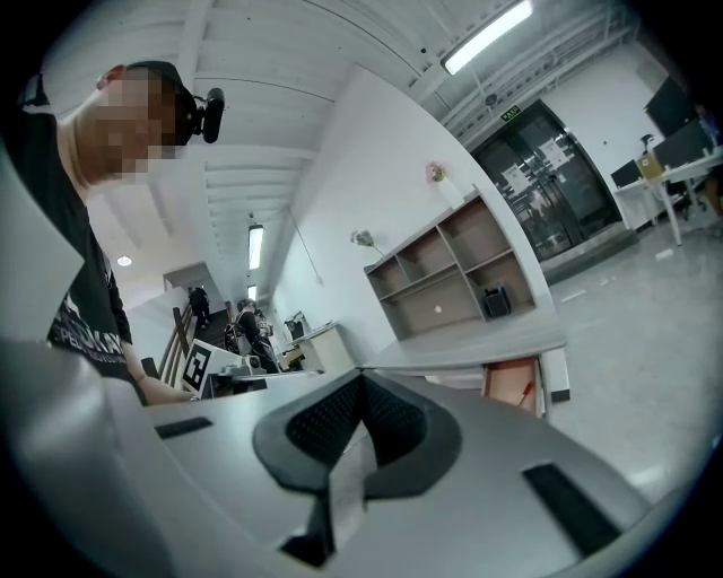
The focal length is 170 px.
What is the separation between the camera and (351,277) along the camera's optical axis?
54.61 inches

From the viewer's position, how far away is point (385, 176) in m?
0.88

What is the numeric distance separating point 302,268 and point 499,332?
2.07 meters

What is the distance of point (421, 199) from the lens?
77.8 centimetres

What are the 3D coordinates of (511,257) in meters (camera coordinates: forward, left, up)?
(0.551, -0.594, 0.116)

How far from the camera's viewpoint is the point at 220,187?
1212 mm

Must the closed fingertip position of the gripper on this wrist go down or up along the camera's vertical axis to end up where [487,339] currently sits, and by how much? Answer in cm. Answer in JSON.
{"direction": "down", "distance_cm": 12.4}

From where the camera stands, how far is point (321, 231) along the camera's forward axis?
1539 mm

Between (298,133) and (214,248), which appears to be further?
(214,248)

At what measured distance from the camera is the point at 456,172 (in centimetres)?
61.1

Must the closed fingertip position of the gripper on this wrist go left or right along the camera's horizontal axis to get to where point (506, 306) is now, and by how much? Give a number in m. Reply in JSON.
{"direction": "right", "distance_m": 0.566}

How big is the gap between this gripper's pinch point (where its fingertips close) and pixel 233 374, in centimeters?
13.7

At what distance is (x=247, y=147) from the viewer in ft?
3.06

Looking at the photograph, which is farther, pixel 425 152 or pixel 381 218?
pixel 381 218

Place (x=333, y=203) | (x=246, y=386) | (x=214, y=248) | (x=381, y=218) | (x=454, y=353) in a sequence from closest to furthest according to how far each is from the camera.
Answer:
(x=246, y=386)
(x=454, y=353)
(x=381, y=218)
(x=333, y=203)
(x=214, y=248)

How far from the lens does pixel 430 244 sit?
0.80 meters

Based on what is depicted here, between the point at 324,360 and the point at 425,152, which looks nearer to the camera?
the point at 425,152

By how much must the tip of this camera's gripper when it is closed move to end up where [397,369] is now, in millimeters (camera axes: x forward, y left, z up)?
(572, -153, -301)

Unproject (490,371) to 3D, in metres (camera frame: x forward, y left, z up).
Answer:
(0.435, -0.407, -0.271)

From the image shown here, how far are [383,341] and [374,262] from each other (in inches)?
24.74

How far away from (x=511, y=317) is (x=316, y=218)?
1626mm

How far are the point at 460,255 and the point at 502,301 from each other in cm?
25.8

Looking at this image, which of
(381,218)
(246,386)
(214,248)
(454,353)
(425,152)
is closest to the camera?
(246,386)

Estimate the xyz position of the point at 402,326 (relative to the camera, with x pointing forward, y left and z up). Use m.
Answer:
(1.028, -0.247, -0.248)

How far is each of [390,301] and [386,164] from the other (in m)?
0.82

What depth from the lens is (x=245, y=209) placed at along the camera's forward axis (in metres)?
1.63

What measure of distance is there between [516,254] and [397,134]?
841 mm
